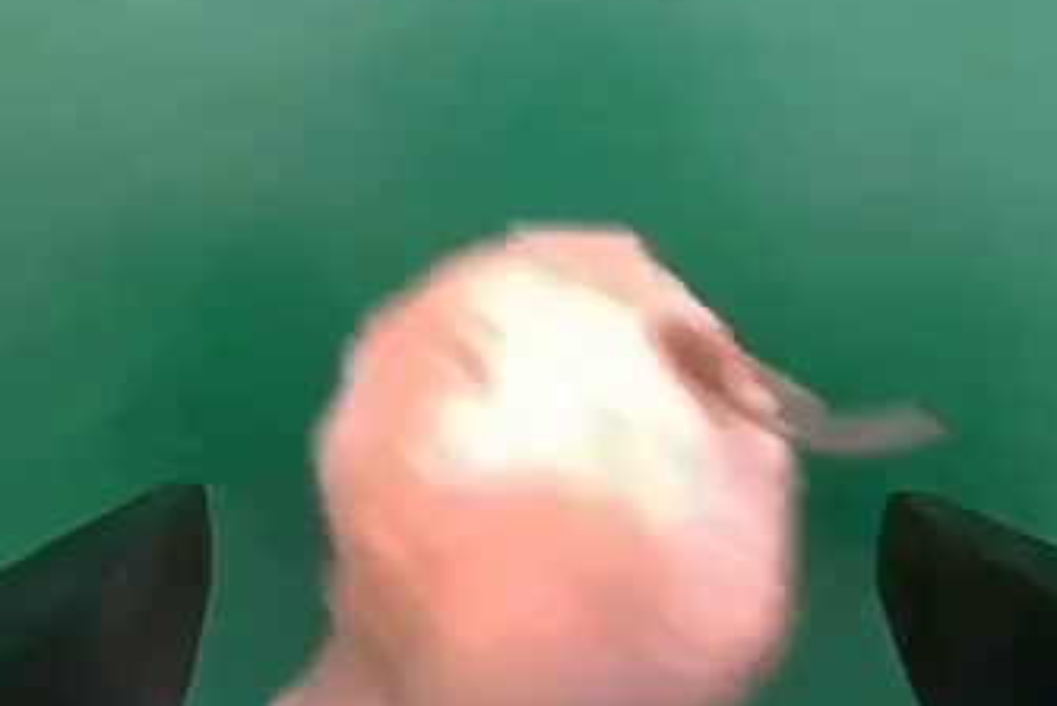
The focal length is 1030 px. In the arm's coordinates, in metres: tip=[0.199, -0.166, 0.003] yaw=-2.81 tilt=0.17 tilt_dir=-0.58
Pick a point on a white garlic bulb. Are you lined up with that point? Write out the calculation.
White garlic bulb: at (549, 501)
Going straight down, the gripper lands at: (555, 528)
Offset right in the picture ≈ -0.001 m
Offset up in the picture ≈ 0.011 m
Picture right, in the arm's axes = (cos(yaw), sin(yaw)) = (cos(-2.81), sin(-2.81)) = (-0.946, -0.326)
Picture up, in the arm's axes = (-sin(yaw), cos(yaw)) = (0.326, -0.946)
Move = offset right × picture right + offset up × picture up = -0.001 × (-0.946, -0.326) + 0.011 × (0.326, -0.946) = (0.005, -0.010) m
Target = tip + move = (0.199, -0.166) + (0.005, -0.010) = (0.204, -0.176) m
Distance to move = √(0.005² + (-0.010)²) = 0.011 m
Lined up (within 0.02 m)? 0.011 < 0.02, so yes
